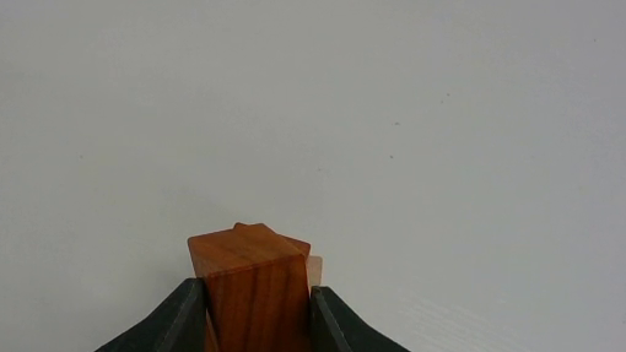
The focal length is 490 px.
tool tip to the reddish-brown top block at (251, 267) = 1.6 centimetres.
